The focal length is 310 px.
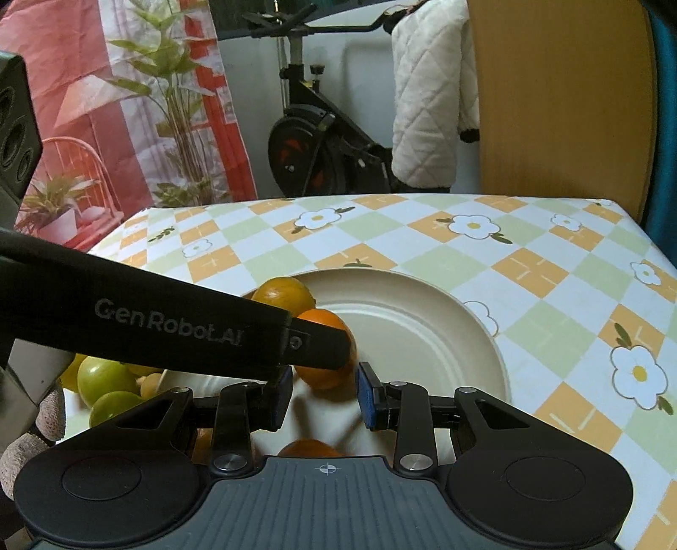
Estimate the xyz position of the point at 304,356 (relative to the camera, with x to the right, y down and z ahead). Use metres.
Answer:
(-0.007, 0.021, 0.108)

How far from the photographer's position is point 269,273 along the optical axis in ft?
0.958

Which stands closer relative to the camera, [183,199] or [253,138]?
[183,199]

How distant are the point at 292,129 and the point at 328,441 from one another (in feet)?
4.077

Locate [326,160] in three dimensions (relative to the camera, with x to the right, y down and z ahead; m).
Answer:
(0.005, -0.515, 1.131)

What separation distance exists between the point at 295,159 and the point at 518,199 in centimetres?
106.2

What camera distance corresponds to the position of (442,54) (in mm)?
473

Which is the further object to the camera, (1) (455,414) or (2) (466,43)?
(2) (466,43)

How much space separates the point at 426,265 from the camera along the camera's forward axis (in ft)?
0.842

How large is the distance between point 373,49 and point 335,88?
275 millimetres

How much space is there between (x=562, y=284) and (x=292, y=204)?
34.2 centimetres

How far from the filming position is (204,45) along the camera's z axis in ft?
2.474

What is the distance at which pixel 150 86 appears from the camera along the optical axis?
710mm

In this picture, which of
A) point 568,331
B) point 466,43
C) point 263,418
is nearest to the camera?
point 263,418

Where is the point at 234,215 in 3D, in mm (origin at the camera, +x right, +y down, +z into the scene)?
(-130, -114, 430)

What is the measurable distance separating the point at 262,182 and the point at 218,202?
489 mm

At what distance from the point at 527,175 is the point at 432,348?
0.433 m

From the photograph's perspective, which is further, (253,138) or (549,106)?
(253,138)

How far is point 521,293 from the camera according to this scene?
20.8cm

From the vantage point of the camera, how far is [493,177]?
1.551 ft

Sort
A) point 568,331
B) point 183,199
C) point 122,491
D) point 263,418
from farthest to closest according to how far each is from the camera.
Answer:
point 183,199 > point 568,331 > point 263,418 > point 122,491

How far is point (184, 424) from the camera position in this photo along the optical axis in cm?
7.2

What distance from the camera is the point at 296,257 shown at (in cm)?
30.4
